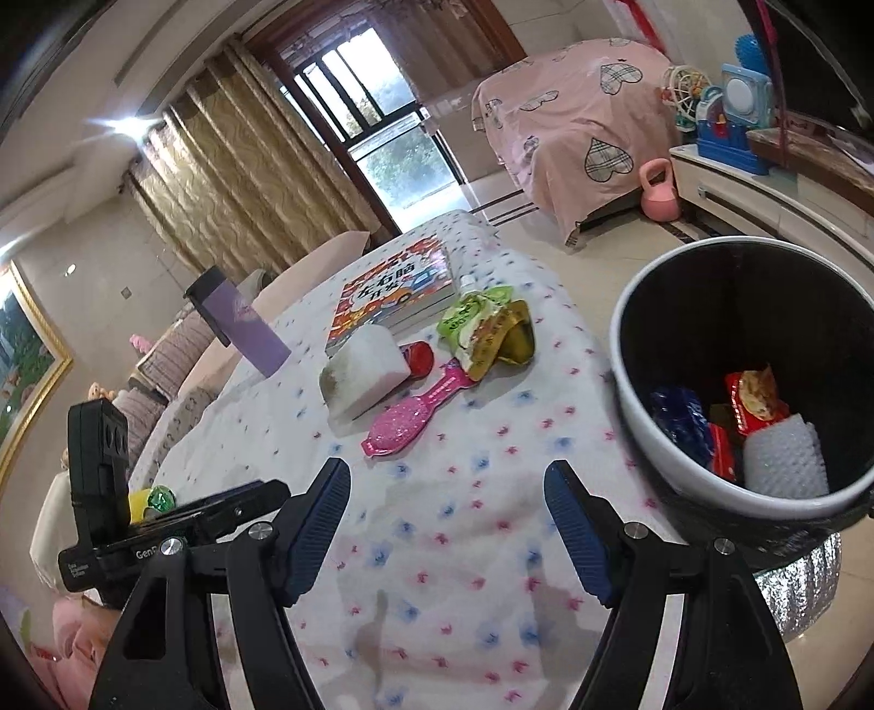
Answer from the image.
Which side edge of the image is the pink kettlebell not nearer to than the picture book, right or left?
Answer:
left
In a horizontally flipped copy of this photo, which side of the stained white sponge would the pink kettlebell be on: right or left?
Answer:
left
When the purple tumbler is pulled away from the picture book, which side of the purple tumbler goes last, left or right?
Answer:
right
Suppose scene points in front of the lens get negative z values. Which object's z is the minimum of the two, the purple tumbler or the small red cap at (418, 358)?
Answer:
the purple tumbler
If the image were flipped so that left becomes right, which side of the small red cap at (418, 358) would the purple tumbler be on, left or right?
Answer:
right
If you read the image row by row starting at the top edge, which of the pink kettlebell or the stained white sponge comes up first?
Answer:
the pink kettlebell
